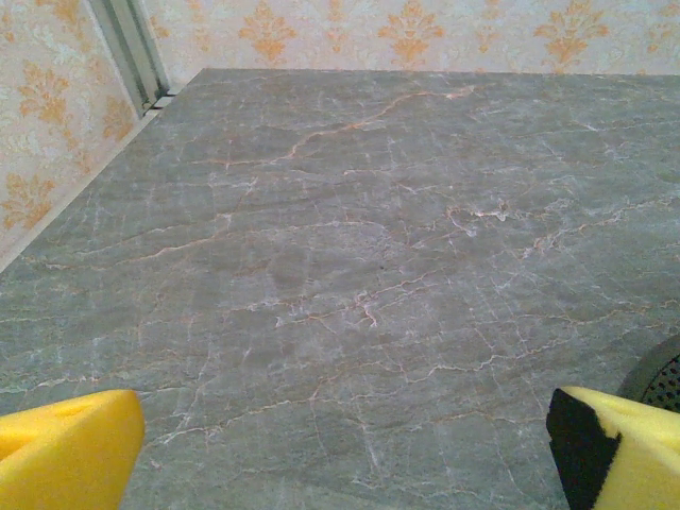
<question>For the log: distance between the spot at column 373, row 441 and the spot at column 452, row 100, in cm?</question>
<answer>30.4</answer>
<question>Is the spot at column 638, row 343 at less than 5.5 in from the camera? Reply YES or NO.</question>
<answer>NO</answer>
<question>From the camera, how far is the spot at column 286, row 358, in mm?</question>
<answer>199</answer>
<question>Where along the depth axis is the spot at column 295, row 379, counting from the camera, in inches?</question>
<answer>7.5</answer>
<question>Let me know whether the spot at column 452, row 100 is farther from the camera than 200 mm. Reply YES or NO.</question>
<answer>YES</answer>
